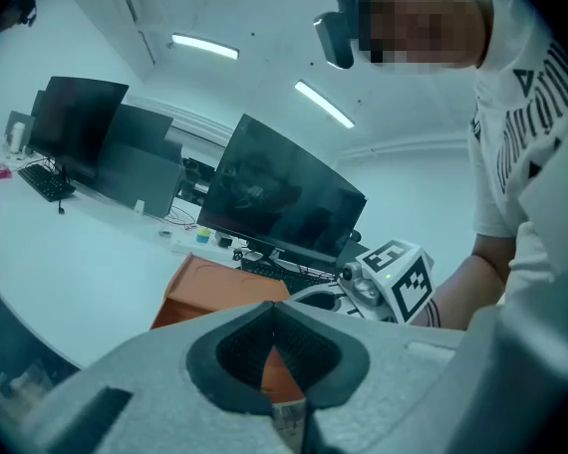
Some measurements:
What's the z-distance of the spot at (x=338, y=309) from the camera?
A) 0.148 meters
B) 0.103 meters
A)

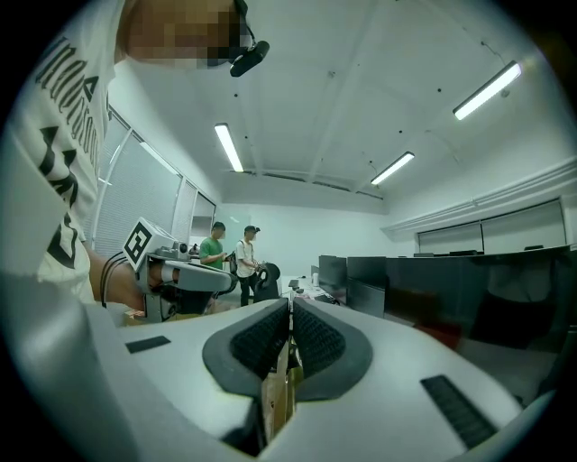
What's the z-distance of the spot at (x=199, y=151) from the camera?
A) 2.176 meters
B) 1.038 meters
A)

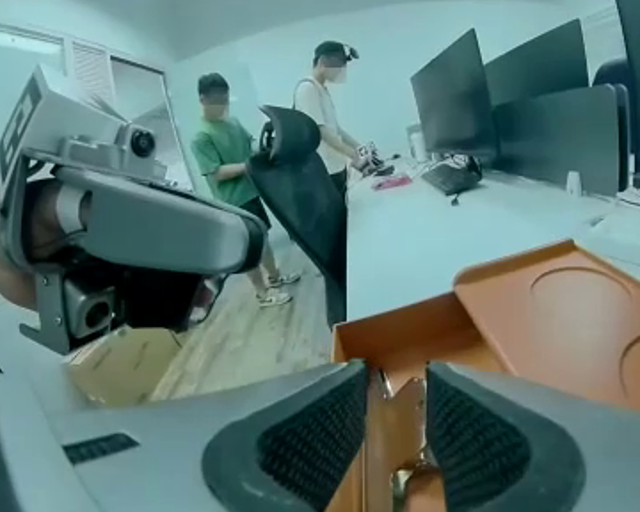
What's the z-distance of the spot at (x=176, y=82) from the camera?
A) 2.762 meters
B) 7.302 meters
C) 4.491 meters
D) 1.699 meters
A)

